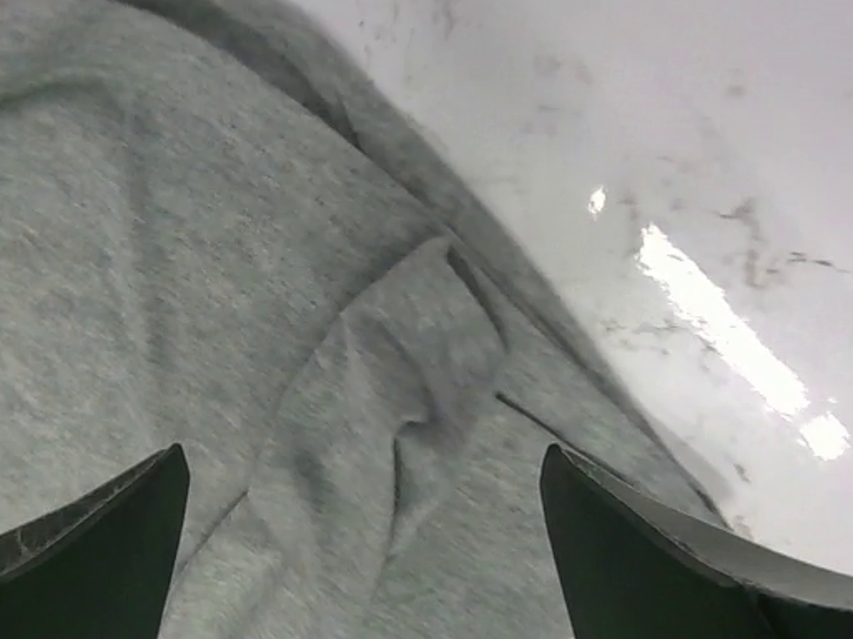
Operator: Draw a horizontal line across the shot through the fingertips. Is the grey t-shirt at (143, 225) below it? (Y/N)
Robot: N.
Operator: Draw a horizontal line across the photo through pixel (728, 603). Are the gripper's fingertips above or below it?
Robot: Above.
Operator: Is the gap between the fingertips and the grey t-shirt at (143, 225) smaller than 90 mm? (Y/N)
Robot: N.
